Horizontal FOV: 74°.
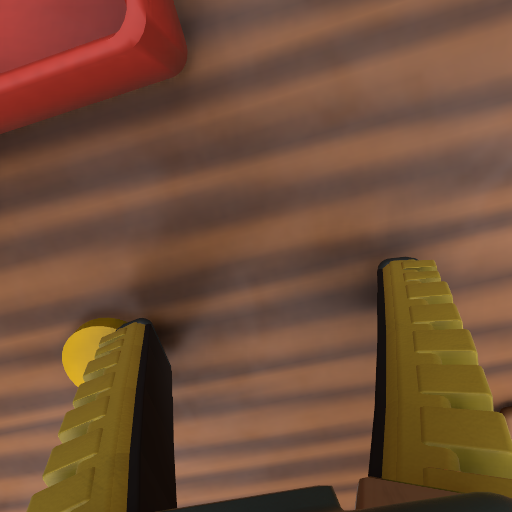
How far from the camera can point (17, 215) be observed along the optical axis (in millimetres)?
136

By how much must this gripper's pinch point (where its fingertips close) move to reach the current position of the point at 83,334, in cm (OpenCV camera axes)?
(-7.8, 0.6, 0.8)

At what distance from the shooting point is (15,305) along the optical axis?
15.0cm

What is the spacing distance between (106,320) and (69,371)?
0.03m

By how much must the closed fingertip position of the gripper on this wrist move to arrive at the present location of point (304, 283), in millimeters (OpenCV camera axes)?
(16, -16, 4)

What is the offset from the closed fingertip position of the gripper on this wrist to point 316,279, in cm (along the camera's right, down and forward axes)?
(2.0, -1.7, 0.3)

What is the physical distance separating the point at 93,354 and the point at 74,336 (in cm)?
1.1

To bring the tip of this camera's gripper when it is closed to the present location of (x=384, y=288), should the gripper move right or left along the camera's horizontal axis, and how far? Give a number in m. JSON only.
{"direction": "right", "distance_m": 0.038}

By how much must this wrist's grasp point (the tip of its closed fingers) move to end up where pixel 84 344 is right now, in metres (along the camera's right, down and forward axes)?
(-0.078, 0.011, 0.008)

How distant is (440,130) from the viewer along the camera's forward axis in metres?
0.12

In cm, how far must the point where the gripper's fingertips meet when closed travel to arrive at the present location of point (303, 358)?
3.1

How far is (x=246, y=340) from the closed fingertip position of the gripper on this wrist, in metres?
0.02

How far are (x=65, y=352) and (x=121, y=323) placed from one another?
0.091 ft

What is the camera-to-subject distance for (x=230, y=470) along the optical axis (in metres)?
0.18

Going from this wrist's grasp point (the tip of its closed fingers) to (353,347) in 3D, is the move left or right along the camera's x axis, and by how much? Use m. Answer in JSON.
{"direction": "right", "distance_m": 0.039}

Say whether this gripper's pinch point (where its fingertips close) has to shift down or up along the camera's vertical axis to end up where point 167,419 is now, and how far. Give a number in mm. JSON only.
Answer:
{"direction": "down", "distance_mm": 26}

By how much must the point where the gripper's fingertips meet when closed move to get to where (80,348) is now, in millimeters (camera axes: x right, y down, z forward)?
(-80, 12, 8)

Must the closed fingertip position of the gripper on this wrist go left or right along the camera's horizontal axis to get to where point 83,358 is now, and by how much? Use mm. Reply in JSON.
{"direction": "left", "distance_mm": 79}

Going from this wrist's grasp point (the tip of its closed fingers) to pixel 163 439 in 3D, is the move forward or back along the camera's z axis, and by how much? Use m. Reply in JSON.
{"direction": "back", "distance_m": 0.038}

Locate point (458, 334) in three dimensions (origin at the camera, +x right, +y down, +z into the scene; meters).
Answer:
(0.047, 0.018, 0.079)
